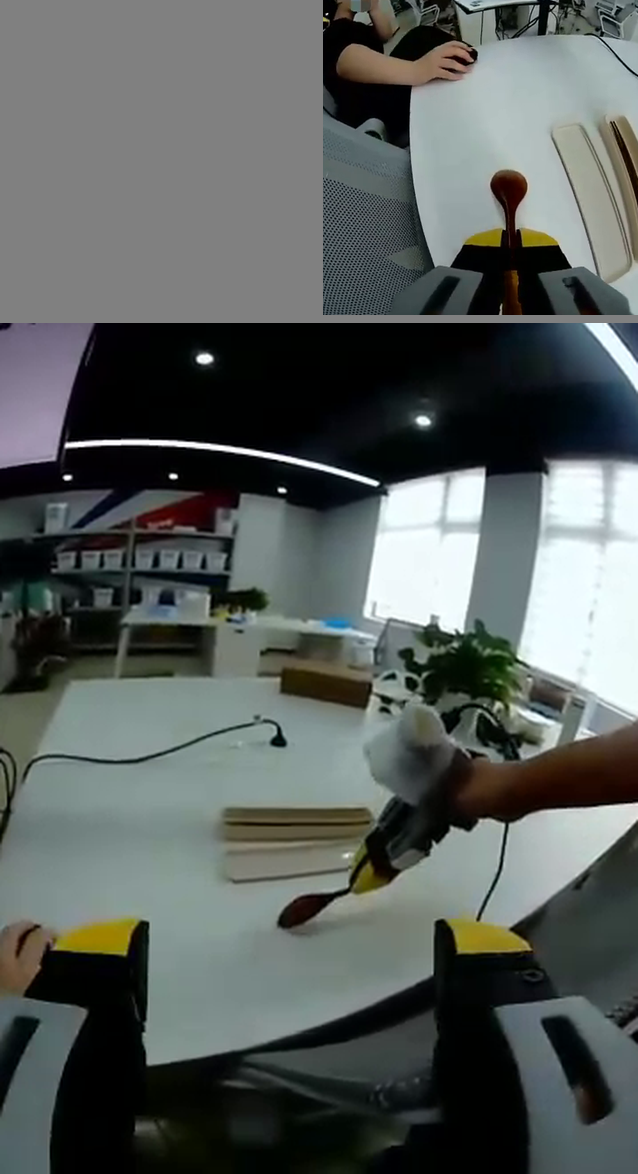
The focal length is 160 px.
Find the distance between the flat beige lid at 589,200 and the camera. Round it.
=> approximately 17 cm
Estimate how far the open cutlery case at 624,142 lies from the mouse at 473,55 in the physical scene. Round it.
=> approximately 34 cm
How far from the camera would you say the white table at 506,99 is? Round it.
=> approximately 26 cm
